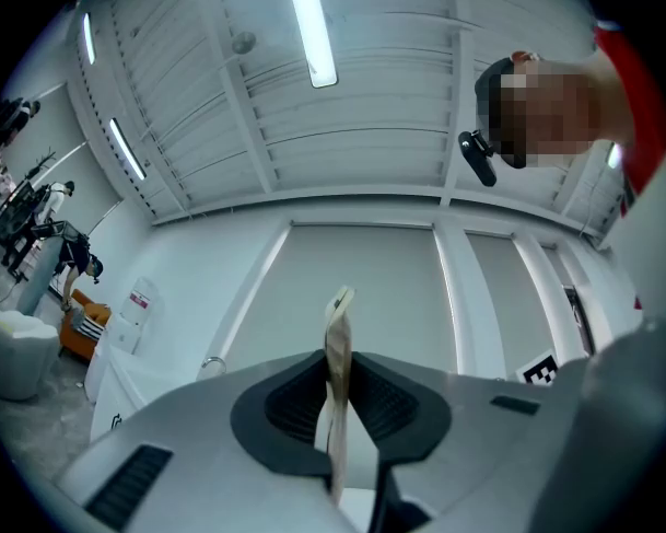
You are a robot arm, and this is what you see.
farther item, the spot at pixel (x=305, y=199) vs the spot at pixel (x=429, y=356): the spot at pixel (x=305, y=199)
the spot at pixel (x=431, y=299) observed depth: 1.08 m
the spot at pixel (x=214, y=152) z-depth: 1.61 m
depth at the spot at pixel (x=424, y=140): 1.20 m
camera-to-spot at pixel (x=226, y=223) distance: 1.91 m
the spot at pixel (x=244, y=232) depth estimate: 1.68 m
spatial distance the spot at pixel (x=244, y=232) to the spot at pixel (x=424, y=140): 2.04 m
